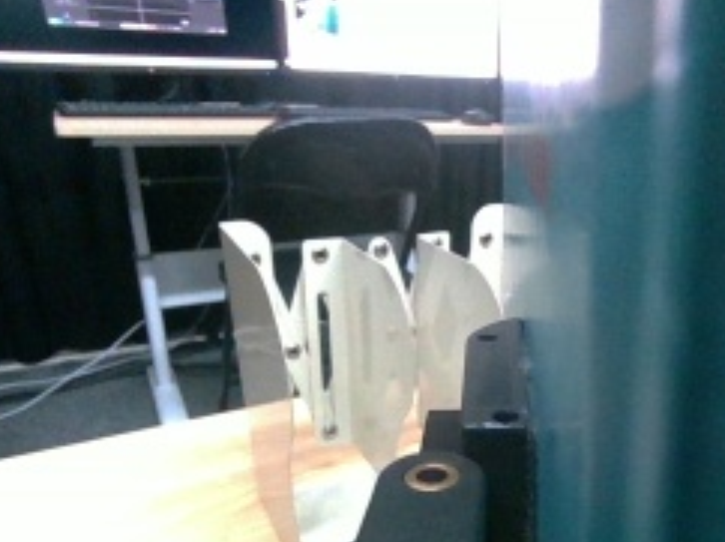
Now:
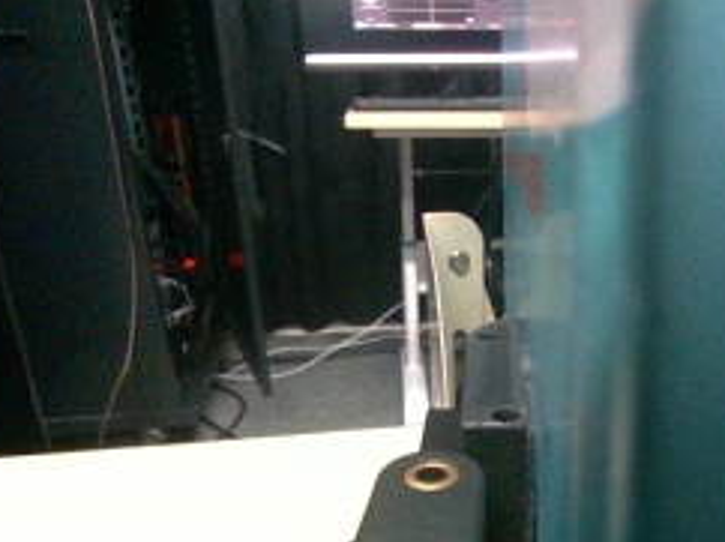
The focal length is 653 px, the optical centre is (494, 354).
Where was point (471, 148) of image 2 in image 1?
[202, 156]
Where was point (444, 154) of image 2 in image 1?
[171, 163]
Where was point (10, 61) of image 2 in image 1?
out of view
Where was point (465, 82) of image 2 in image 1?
[187, 87]
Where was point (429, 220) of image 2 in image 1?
[223, 227]
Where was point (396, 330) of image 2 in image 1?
[140, 351]
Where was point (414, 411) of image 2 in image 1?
[175, 432]
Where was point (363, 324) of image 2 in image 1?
[98, 349]
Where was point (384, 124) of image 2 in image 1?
[103, 131]
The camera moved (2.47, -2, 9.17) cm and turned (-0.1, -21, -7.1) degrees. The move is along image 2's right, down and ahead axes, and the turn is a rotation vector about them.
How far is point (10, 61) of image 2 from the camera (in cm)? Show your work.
Same point in image 1: out of view, so can't triangulate
Depth ≈ 109.6 cm
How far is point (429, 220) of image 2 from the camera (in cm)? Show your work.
Same point in image 1: (223, 227)
Lens distortion: small
Corrected for the turn = (223, 227) rotated by (0.1, 21, 7.1) degrees = (492, 219)
Shift in x = 492 - 429 = 63 px
Pixels from centre = 492 - 494 = -2 px
Depth = (focal length × move right - pixels from centre × move ahead) / shift = (653 × 2.47 - (-2) × 9.17) / 63 = (1612.91 - (-18.34)) / 63 = 1631.25 / 63 = 25.9 cm
